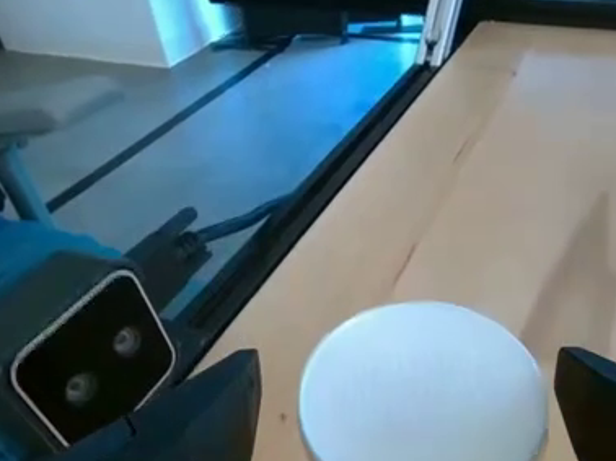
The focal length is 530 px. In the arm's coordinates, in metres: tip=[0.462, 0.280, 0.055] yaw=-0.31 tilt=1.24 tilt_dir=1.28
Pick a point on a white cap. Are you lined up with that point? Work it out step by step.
White cap: pixel (422, 408)
Where the gripper would land if it went straight down: (415, 368)
Offset right in the image ≈ 0.000 m
Offset up in the image ≈ -0.015 m
Image right, in the arm's axes = (cos(yaw), sin(yaw)) = (cos(-0.31), sin(-0.31)) = (0.952, -0.305)
Image up, in the arm's axes = (-sin(yaw), cos(yaw)) = (0.305, 0.952)
Move = offset right × image right + offset up × image up = 0.000 × (0.952, -0.305) + (-0.015) × (0.305, 0.952) = (-0.005, -0.014) m
Goal = tip + move = (0.462, 0.280) + (-0.005, -0.014) = (0.457, 0.266) m
Distance to move = √((-0.005)² + (-0.014)²) = 0.015 m
Lined up (within 0.02 m)? 0.015 < 0.02, so yes
